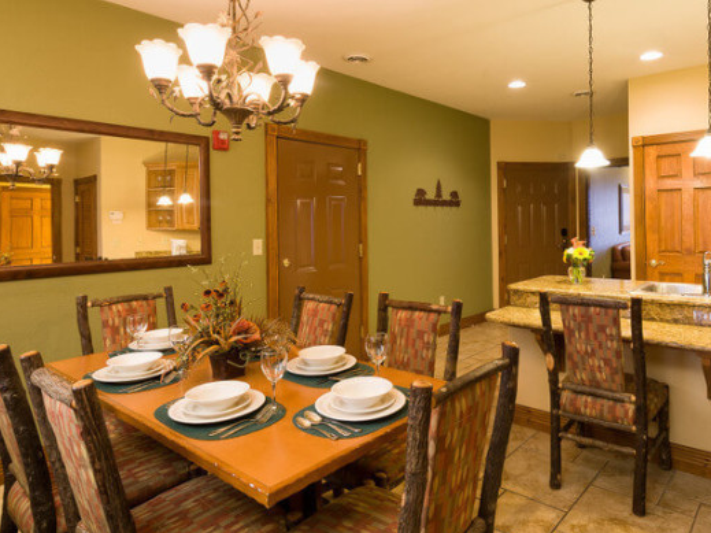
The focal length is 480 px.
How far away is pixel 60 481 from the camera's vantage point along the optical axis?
1.43 metres

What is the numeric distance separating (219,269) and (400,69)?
7.55 ft

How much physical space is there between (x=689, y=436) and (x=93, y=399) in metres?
2.70

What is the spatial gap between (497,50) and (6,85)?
3.21m

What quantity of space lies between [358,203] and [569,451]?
277 cm

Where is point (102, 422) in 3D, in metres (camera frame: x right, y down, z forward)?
(-0.59, 0.36, 1.22)

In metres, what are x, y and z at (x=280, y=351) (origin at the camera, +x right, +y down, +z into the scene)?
(-0.24, 0.28, 1.63)

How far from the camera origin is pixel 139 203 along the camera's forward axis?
10.6 feet

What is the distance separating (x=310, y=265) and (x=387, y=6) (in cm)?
211

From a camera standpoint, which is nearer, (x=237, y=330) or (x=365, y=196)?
(x=237, y=330)

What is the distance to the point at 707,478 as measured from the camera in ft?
7.63

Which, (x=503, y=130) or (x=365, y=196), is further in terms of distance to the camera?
(x=503, y=130)

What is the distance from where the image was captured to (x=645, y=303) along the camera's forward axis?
8.34ft

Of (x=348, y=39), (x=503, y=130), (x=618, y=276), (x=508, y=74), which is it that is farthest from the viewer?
(x=618, y=276)

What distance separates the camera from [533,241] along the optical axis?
624cm

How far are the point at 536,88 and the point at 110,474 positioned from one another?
15.8 ft

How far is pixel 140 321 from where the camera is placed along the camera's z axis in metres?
2.65

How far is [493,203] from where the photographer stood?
617 centimetres

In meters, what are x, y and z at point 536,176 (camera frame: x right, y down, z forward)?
(2.44, -1.22, 6.18)

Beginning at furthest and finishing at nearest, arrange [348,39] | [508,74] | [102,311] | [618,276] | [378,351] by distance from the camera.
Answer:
[618,276], [508,74], [348,39], [102,311], [378,351]

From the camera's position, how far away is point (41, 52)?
286 centimetres

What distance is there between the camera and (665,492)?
2244mm

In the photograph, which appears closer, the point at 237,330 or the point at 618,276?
the point at 237,330
